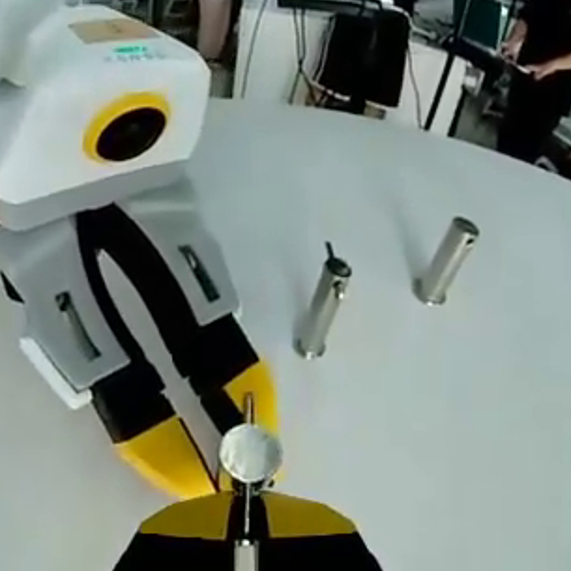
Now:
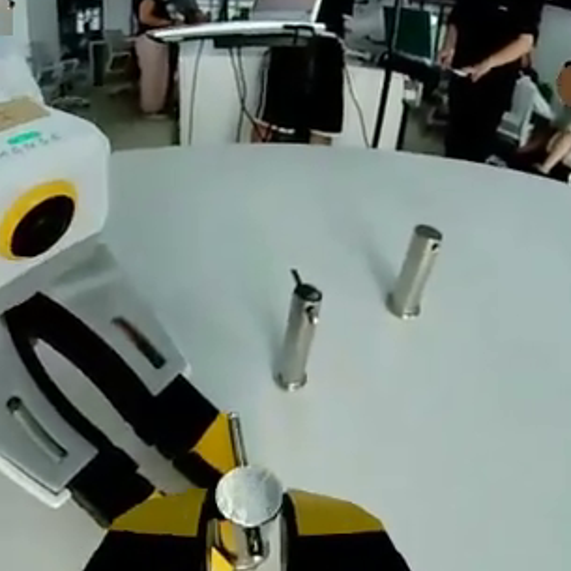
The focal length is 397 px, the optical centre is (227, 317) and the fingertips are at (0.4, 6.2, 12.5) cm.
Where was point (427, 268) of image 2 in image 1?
[458, 261]
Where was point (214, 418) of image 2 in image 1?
[252, 364]
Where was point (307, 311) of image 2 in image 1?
[335, 285]
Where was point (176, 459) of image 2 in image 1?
[205, 397]
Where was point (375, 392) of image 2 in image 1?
[389, 374]
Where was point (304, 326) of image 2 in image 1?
[329, 299]
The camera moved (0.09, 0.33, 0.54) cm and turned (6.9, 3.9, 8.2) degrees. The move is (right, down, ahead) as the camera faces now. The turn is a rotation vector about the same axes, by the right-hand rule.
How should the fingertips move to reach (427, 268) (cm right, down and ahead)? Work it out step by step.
Match in image 1: (458, 261)
Lens distortion: too large to triangulate
Depth ≈ 23.2 cm
Right of the camera ≈ 12.9 cm
Down from the camera ≈ -3.2 cm
From the fingertips = (right, down, depth) − fingertips = (12.9, -3.2, 23.2) − (0.4, 6.2, 12.5) = (12.5, -9.4, 10.7) cm
Between the fingers? no
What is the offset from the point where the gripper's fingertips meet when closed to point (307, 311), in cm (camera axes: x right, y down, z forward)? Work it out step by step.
Match in image 1: (335, 285)
Lens distortion: small
Without the rotation = (335, 285) rotated by (-6.9, -3.9, -8.2) degrees = (304, 320)
Shift in y = 320 − 311 = 9 px, too small to triangulate
Depth ≈ 17.3 cm
Right of the camera = (x − centre x) × depth ÷ focal length = (307 − 227) × 17.3 ÷ 397 = 3.5 cm
Down from the camera = (y − centre y) × depth ÷ focal length = (311 − 317) × 17.3 ÷ 397 = -0.3 cm
From the fingertips = (right, down, depth) − fingertips = (3.5, -0.3, 17.3) − (0.4, 6.2, 12.5) = (3.1, -6.5, 4.8) cm
Between the fingers? no
